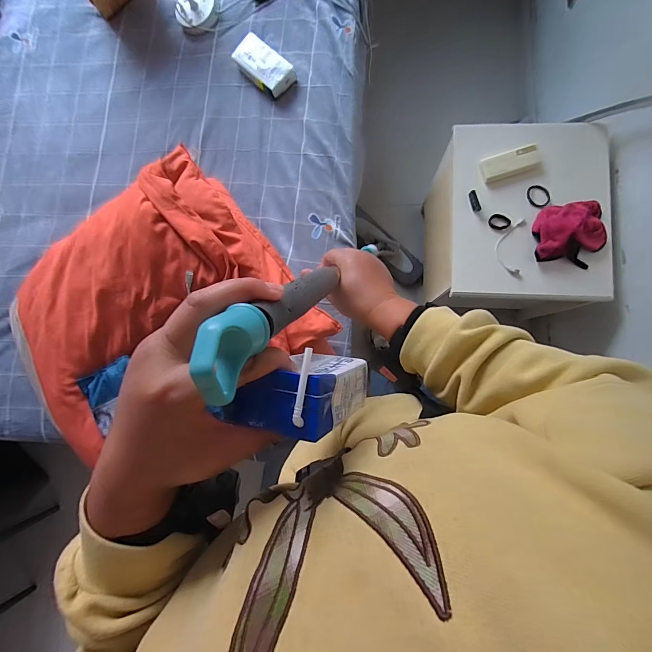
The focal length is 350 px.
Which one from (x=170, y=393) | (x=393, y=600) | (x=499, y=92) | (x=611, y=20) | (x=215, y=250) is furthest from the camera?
(x=499, y=92)

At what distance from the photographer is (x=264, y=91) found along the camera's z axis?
1013mm

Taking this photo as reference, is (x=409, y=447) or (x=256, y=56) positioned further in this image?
(x=256, y=56)

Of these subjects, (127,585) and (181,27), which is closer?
(127,585)

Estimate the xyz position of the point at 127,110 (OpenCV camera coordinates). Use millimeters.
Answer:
(-609, -662, 1072)

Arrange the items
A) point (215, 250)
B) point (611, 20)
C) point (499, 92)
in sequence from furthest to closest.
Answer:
point (499, 92)
point (611, 20)
point (215, 250)

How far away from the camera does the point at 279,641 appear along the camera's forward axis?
0.164m

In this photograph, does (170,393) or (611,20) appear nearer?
(170,393)

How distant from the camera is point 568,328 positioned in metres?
1.116

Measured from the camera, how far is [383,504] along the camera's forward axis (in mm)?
188

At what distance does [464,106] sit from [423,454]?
1891 millimetres

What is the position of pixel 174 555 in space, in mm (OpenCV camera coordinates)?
(-111, 169, 256)

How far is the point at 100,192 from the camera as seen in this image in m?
1.069

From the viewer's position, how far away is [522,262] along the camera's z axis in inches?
34.91

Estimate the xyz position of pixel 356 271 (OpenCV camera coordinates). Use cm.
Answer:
(4.0, -7.1, 45.3)

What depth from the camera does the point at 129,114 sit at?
1069 millimetres

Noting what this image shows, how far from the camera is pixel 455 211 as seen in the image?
0.919 metres

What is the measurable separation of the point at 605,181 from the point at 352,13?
838 mm

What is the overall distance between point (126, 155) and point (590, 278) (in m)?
1.342

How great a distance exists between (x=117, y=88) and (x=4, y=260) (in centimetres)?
63.8

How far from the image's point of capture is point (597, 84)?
1.061 metres

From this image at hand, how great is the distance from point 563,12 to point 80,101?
1.534 meters

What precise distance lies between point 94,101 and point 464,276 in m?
1.238
